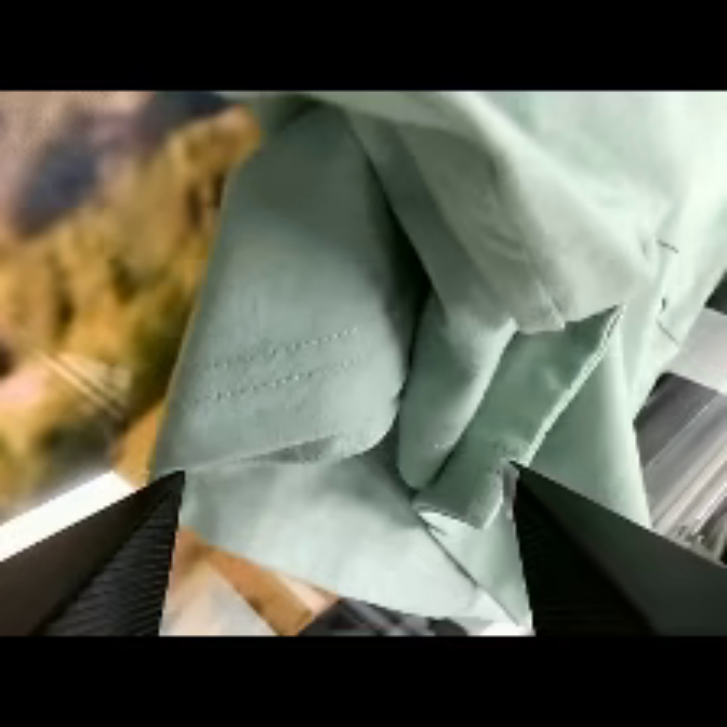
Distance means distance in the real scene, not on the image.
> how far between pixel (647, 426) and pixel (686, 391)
My estimate is 4.5 centimeters.
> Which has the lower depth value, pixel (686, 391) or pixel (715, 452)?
The nearer one is pixel (686, 391).
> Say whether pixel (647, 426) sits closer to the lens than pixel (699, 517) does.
Yes
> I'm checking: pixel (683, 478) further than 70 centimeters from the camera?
No
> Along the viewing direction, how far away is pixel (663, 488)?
About 50.5 centimeters.
